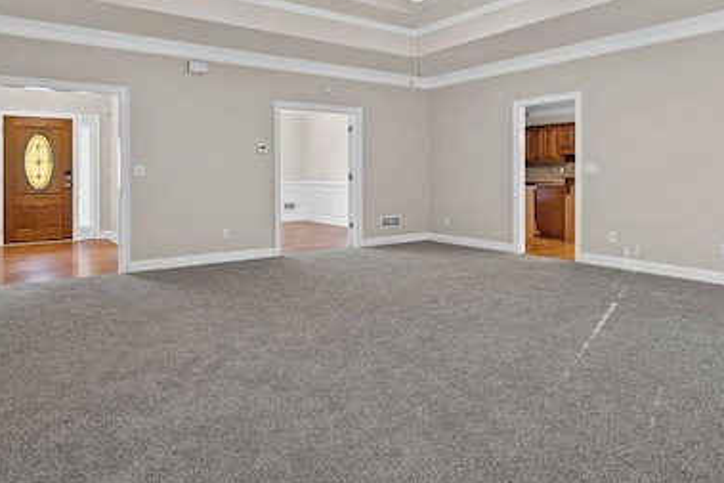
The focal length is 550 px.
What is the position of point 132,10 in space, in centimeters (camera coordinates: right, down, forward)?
(-211, -216, 513)

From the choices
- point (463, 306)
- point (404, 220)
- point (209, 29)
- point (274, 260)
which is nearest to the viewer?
point (463, 306)

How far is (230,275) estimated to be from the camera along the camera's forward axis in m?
6.00

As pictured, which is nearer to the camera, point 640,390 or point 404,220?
point 640,390

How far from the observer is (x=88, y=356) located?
3.57 m

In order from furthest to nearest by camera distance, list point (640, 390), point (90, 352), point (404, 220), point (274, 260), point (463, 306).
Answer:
point (404, 220), point (274, 260), point (463, 306), point (90, 352), point (640, 390)

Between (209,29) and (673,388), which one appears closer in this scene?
(673,388)

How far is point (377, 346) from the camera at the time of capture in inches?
138

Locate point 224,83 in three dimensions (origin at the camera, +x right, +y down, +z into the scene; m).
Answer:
(-1.65, -1.95, 6.71)

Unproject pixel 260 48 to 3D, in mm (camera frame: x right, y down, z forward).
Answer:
(-1186, -2312, 6464)

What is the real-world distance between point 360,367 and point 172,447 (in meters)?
1.08

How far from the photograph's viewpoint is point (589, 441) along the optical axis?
2.22m

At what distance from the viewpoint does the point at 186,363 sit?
11.0ft

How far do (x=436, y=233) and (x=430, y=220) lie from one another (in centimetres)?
25

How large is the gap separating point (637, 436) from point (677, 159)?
3955 millimetres

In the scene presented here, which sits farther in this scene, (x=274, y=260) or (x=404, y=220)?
(x=404, y=220)

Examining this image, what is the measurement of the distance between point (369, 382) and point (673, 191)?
4102 mm

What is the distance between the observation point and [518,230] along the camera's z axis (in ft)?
23.3

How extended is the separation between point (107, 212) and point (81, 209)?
543 millimetres

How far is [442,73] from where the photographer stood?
782 centimetres

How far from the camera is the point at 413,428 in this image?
2.41m

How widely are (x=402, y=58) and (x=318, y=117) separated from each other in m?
4.77

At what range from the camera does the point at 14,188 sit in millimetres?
9169
